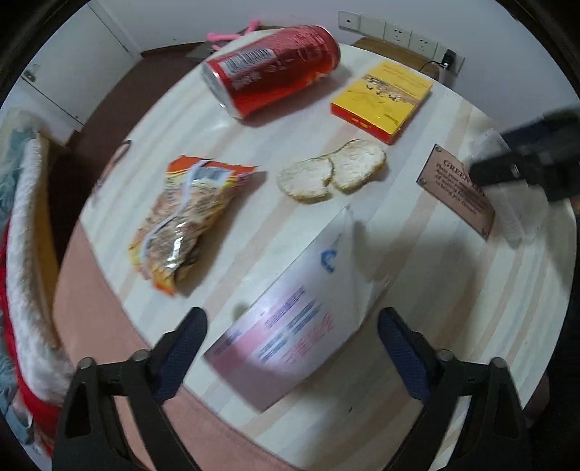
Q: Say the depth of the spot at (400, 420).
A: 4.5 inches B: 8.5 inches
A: A
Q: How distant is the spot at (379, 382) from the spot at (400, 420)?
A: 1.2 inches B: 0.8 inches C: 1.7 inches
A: C
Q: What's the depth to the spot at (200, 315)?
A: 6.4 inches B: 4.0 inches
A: B
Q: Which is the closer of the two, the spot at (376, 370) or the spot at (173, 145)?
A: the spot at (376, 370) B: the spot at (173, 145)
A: A
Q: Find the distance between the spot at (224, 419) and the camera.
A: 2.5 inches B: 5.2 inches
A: B
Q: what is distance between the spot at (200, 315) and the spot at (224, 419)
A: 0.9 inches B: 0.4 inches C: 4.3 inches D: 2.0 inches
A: C
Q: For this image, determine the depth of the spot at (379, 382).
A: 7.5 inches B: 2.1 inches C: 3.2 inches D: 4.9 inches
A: D
